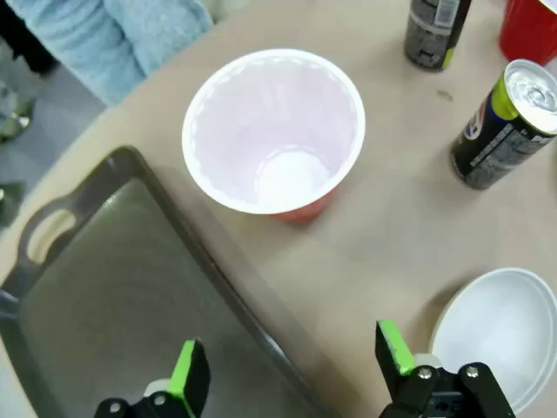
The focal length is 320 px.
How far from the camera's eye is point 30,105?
126.6 centimetres

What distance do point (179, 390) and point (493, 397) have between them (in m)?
0.101

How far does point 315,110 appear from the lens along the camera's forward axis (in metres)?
0.199

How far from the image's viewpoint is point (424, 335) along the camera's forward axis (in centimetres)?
21.6

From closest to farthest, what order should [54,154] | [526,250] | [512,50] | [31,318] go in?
[526,250], [512,50], [31,318], [54,154]

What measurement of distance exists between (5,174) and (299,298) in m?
1.748

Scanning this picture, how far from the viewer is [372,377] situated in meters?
0.215

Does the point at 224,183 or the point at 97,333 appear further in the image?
the point at 97,333

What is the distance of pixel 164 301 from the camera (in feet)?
0.826

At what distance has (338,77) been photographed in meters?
0.160

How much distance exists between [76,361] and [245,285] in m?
0.203

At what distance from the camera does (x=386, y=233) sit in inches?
9.40

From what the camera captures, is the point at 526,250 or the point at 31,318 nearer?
the point at 526,250

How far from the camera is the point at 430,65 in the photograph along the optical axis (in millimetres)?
254

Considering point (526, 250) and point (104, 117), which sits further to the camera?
point (104, 117)

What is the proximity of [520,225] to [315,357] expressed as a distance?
209mm

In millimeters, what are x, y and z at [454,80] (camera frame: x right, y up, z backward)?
(173, 131, -257)

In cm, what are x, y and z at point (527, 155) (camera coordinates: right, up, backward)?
(16.2, 3.8, -15.7)

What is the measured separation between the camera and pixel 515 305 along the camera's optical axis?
0.187 meters

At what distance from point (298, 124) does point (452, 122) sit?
0.482 feet

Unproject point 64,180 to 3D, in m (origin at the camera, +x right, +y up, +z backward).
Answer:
(-0.244, 0.038, -0.303)

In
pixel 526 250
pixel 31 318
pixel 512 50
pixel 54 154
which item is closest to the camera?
pixel 526 250

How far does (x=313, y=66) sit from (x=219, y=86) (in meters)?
0.055
